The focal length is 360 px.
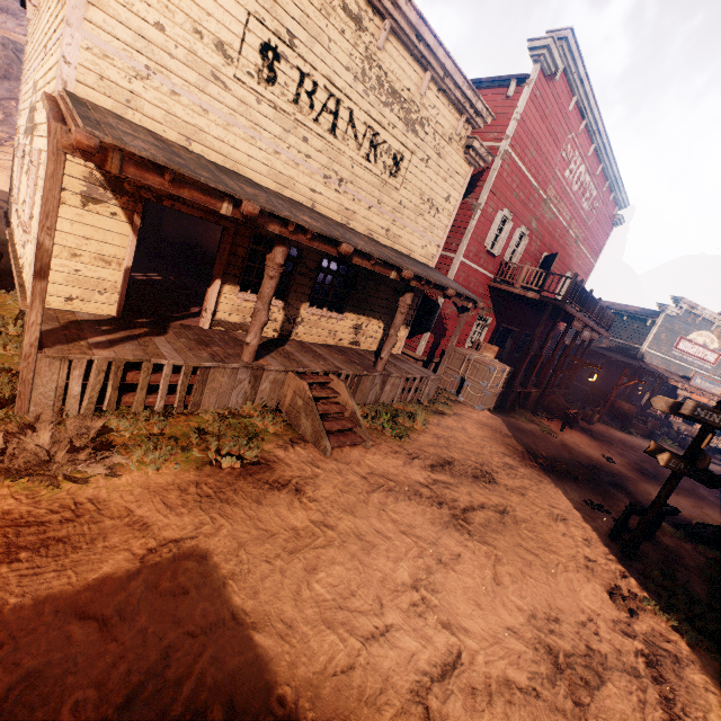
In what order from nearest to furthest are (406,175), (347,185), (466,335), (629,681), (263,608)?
1. (263,608)
2. (629,681)
3. (347,185)
4. (406,175)
5. (466,335)

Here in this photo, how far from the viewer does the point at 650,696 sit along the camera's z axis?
4.16 metres

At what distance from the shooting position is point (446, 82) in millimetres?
9352

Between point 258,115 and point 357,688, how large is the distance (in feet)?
28.5

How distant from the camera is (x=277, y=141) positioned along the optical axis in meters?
7.36

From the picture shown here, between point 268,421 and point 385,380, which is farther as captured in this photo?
point 385,380

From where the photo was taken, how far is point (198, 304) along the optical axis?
31.9 ft

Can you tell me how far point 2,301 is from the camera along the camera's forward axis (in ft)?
26.3

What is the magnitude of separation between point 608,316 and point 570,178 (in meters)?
7.73

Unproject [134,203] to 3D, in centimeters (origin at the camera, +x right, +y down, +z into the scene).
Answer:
(-389, -270, 620)

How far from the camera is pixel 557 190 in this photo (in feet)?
53.9

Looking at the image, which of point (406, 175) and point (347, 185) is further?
point (406, 175)

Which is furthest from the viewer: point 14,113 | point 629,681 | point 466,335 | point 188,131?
point 14,113

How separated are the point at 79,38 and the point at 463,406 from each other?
13040 millimetres

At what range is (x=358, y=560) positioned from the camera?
457cm

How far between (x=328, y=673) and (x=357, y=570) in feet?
4.03

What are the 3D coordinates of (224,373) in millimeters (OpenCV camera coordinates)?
(-2473, 236, 6566)

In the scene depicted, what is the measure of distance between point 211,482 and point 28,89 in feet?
37.7

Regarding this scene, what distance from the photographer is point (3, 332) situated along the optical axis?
663 centimetres

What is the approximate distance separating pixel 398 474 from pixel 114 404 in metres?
4.94

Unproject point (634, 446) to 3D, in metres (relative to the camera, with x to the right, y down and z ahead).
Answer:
(13.53, 4.25, 17.78)

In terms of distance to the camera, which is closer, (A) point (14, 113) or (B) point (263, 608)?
(B) point (263, 608)

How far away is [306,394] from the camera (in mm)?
7059
